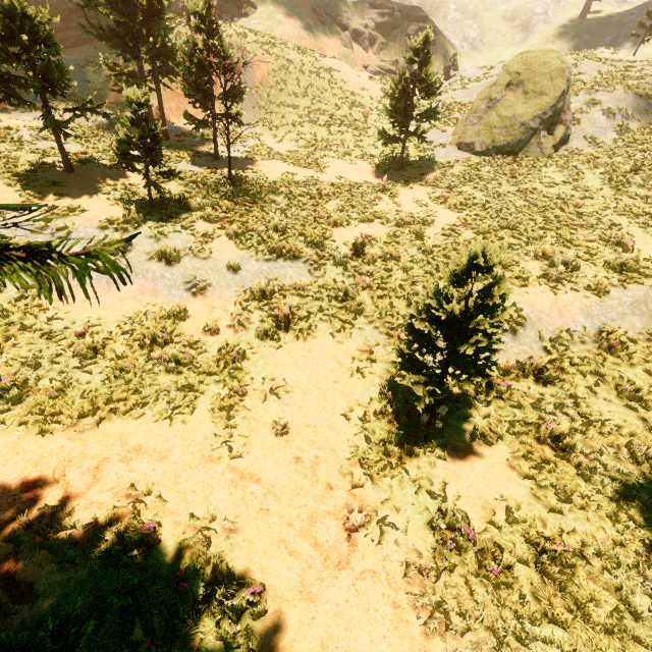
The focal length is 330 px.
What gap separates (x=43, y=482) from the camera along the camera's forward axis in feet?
17.3

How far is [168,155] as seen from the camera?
1617 centimetres

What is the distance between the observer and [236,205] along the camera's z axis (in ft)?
42.9

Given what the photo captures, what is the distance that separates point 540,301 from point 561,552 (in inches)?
229

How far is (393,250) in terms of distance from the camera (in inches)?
430

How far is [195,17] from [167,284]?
12.2 m

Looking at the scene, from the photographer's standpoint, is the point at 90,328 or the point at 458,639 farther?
the point at 90,328

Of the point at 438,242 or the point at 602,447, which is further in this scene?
the point at 438,242

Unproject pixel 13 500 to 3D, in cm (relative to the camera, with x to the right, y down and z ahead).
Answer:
(-480, 268, 501)

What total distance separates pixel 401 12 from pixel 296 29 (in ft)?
44.1

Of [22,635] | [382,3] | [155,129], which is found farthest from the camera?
[382,3]

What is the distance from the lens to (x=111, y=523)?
485cm

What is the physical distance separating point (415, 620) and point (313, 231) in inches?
421

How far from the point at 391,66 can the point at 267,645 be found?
4240 centimetres

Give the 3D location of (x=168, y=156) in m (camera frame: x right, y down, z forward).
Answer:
(-7.80, -8.41, 16.16)

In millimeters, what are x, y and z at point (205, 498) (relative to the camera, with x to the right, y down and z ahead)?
(-1943, 2779, 5246)

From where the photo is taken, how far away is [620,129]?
17.5m

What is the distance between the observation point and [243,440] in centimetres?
618

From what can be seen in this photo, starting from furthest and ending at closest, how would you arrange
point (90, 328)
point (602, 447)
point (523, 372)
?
point (90, 328) → point (523, 372) → point (602, 447)

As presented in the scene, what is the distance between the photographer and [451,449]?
20.0 feet

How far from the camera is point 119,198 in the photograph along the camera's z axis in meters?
11.8

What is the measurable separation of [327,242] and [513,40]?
5194cm

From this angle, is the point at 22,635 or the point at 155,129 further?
the point at 155,129
